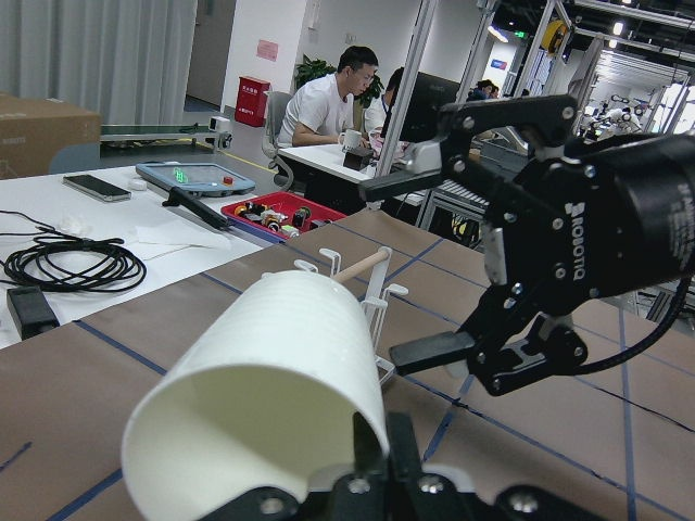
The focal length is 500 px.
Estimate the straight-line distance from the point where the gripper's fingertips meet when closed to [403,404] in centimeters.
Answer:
54.1

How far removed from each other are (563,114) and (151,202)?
1.227 m

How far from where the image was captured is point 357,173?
84.61 inches

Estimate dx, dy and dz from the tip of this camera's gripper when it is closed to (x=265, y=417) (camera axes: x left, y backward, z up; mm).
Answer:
(45, -34, -2)

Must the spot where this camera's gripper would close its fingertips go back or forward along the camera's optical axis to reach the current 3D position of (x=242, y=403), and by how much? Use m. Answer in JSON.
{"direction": "forward", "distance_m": 0.030}

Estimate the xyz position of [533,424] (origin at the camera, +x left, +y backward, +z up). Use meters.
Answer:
(-0.260, -0.714, -0.231)

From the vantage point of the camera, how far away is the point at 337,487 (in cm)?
11.3

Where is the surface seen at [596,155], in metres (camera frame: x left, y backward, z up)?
(-0.120, -0.246, 0.052)

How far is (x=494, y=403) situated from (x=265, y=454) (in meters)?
0.616

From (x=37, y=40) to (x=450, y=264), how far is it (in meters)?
3.335

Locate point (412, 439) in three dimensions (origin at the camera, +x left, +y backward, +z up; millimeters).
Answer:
(-17, -140, -49)

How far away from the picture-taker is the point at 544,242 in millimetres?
246

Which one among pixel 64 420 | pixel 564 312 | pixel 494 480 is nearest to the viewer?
pixel 564 312

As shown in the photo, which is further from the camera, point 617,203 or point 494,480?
point 494,480

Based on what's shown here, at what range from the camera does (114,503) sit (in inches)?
17.63

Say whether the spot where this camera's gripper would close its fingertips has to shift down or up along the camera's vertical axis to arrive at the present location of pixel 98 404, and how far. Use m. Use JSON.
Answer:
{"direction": "down", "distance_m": 0.096}

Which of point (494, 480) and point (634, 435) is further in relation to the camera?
point (634, 435)

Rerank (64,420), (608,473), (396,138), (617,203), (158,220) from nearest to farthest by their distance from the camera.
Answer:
(617,203) → (64,420) → (608,473) → (158,220) → (396,138)

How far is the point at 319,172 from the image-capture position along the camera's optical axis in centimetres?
223.1

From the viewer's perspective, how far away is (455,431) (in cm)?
65.8

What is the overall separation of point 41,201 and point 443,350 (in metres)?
1.162

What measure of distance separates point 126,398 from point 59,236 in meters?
0.571

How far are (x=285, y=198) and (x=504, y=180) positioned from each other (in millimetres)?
1286

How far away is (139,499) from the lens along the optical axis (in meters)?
0.147

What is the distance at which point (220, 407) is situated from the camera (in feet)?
0.599

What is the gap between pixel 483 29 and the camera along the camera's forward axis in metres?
1.740

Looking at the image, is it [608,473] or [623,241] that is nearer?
[623,241]
